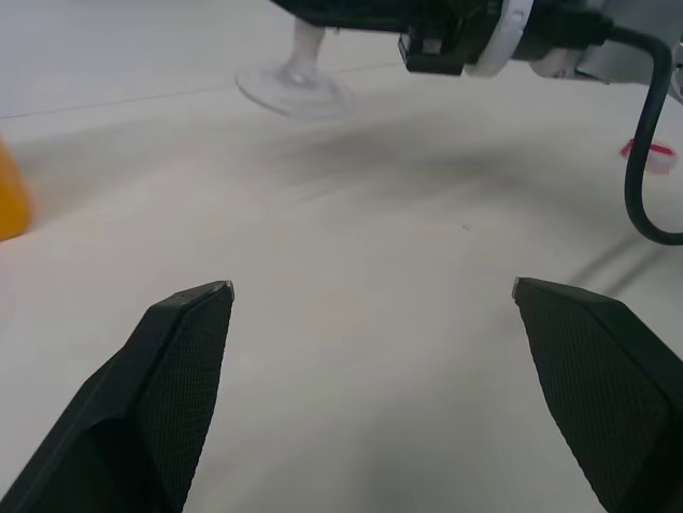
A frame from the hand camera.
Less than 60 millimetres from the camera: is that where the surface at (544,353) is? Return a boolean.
false
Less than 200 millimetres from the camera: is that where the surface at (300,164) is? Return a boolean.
false
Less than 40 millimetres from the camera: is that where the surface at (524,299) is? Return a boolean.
false
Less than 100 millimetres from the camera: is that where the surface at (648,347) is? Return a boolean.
true
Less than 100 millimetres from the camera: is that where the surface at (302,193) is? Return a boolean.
false
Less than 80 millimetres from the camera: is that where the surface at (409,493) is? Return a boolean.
false
